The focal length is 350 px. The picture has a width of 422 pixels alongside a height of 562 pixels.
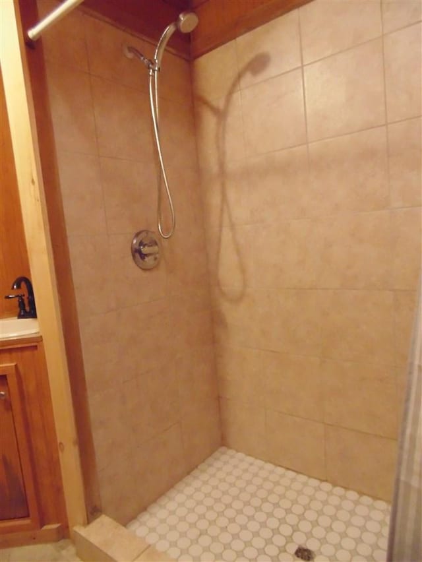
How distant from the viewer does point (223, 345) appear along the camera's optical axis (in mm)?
1806

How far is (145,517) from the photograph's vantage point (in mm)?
1443

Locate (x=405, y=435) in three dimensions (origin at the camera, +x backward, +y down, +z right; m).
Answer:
(-0.83, 0.37, 0.47)

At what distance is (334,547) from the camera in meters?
1.23

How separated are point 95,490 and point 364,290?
127 centimetres

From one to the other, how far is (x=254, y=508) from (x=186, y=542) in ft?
1.00

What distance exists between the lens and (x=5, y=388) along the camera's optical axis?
4.14ft

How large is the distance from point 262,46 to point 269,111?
0.27 m

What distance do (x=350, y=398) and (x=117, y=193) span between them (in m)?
1.27

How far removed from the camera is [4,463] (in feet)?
4.23

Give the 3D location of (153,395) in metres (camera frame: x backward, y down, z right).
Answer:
(-1.52, 0.50, -0.25)

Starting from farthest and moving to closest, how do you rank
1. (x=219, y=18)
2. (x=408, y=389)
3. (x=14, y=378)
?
(x=219, y=18) > (x=14, y=378) > (x=408, y=389)

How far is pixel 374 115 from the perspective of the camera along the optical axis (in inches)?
48.6

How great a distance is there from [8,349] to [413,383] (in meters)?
1.29

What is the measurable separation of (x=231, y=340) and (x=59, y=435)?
2.86 ft

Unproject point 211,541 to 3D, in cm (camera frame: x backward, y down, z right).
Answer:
(-130, 98, 0)

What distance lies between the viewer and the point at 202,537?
131cm

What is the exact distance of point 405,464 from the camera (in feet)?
2.71

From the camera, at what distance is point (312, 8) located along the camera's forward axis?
131 cm

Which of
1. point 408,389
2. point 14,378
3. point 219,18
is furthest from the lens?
point 219,18

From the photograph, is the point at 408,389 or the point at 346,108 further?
the point at 346,108

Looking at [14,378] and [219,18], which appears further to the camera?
[219,18]

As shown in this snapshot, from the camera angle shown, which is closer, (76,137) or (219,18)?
(76,137)
